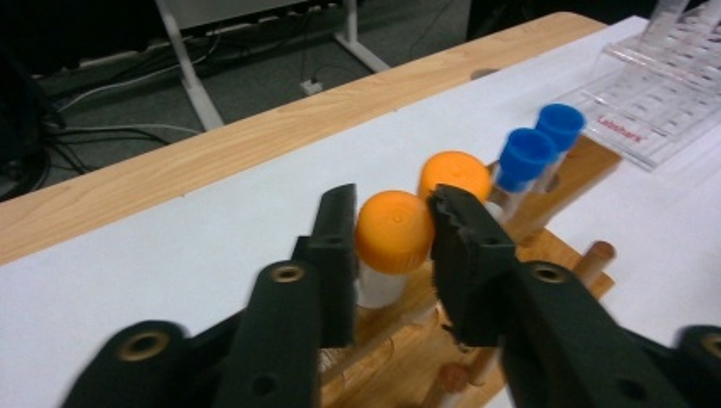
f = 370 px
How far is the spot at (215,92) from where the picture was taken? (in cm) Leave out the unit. 153.8
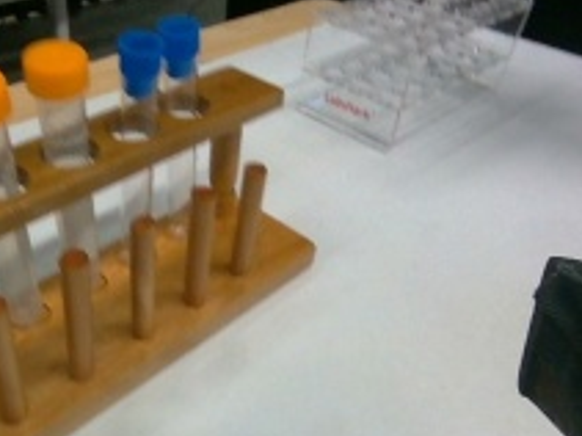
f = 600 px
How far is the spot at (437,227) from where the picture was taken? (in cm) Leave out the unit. 36.0
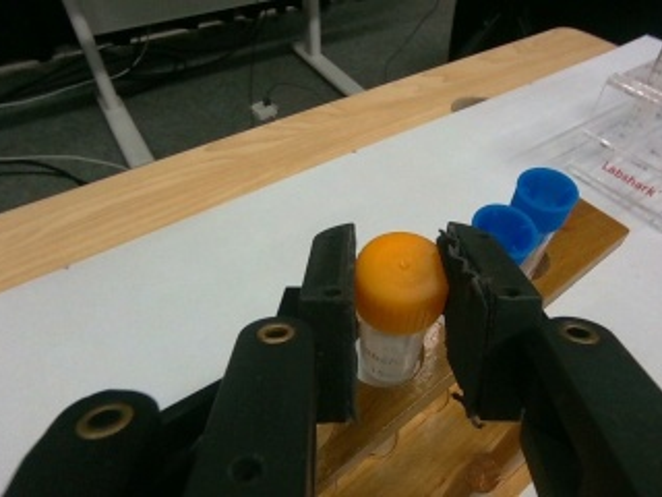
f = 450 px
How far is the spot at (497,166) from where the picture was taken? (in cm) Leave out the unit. 32.2
